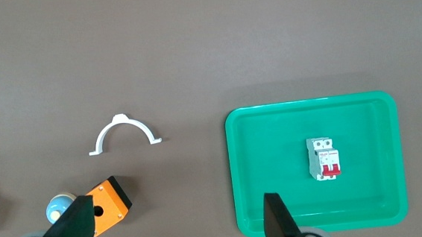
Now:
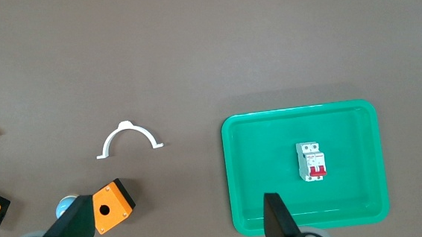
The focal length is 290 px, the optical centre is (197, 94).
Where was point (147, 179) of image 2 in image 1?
[145, 177]
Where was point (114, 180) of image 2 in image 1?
[108, 178]
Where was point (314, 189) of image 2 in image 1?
[326, 188]
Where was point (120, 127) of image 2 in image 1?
[114, 121]
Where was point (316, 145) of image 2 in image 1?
[329, 141]
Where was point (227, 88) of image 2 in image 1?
[231, 78]
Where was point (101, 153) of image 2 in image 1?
[94, 149]
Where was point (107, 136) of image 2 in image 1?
[101, 130]
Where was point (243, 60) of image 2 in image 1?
[249, 47]
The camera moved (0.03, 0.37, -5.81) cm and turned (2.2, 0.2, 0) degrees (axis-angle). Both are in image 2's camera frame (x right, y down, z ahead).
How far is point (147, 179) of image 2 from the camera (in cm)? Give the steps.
Same point in image 1: (145, 177)
Lens distortion: small
Without the rotation = (145, 177) rotated by (-2.2, -0.2, 0) degrees = (143, 189)
Shift in y = 189 - 179 = 10 px
Pixels from centre = 189 - 94 = 95 px
Depth = (focal length × move down - pixels from centre × move ahead) / shift = (290 × 0.37 - 95 × (-5.81)) / 10 = (107.3 - (-551.95)) / 10 = 659.25 / 10 = 65.9 cm
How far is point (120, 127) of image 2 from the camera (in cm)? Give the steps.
Same point in image 1: (114, 121)
Lens distortion: small
Without the rotation = (114, 121) rotated by (-2.2, -0.2, 0) degrees = (113, 132)
Shift in x = 113 - 120 = -7 px, too small to triangulate
Depth ≈ 64.8 cm
